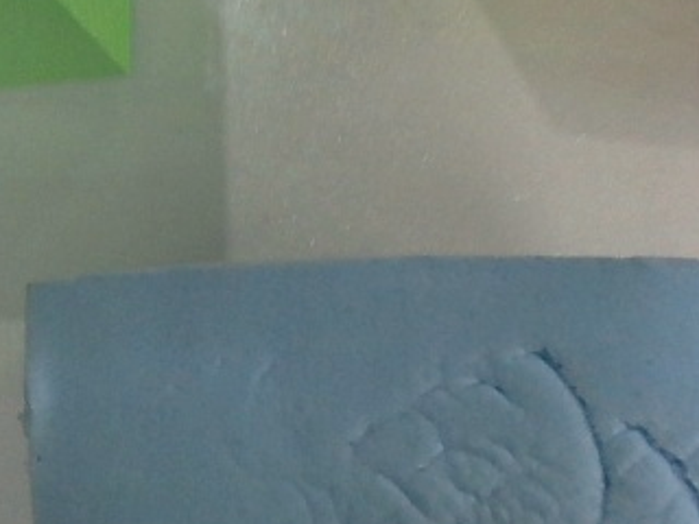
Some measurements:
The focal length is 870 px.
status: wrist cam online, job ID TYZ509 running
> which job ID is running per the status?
The running job ID is TYZ509.
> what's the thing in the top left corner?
Bright green object, partly in view
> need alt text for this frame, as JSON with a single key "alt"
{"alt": "Close-up of a blue block with a creased, cracked surface on a pale surface, with a bright green object in the top left corner"}
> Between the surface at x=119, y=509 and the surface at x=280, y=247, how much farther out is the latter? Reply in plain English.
The additional distance from the camera to the surface at x=280, y=247, beyond the surface at x=119, y=509, is 9.8 centimeters.
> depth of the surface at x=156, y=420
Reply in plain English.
The distance between the lens and the surface at x=156, y=420 is 6.1 centimeters.
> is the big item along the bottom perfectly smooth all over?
No, it's creased and cracked at lower right
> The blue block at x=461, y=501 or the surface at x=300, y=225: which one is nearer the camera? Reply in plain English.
Comparing the blue block at x=461, y=501 with the surface at x=300, y=225, the nearer to the camera is the blue block at x=461, y=501.
